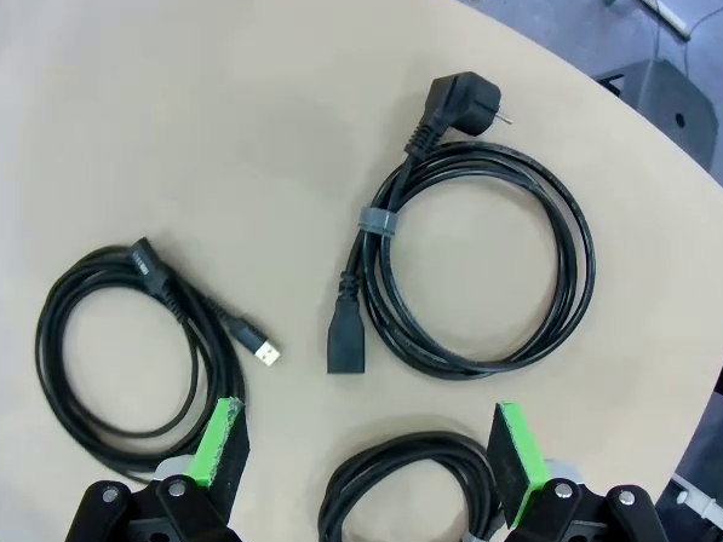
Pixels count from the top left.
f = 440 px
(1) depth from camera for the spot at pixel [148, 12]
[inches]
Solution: about 9.9 in
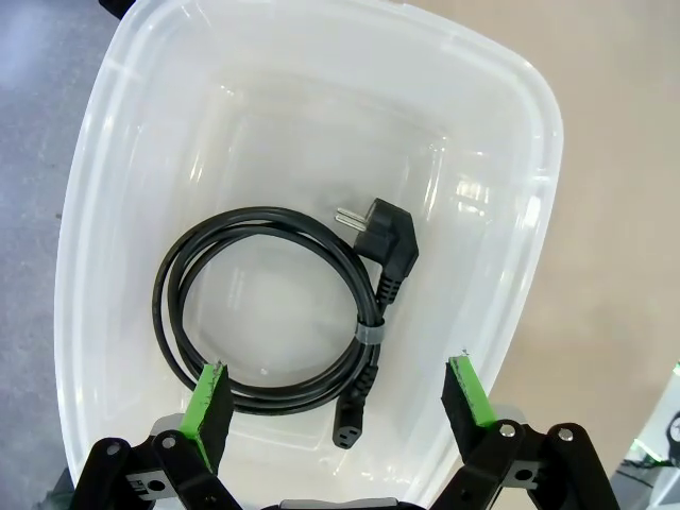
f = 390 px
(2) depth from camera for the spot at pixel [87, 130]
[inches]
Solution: about 5.5 in
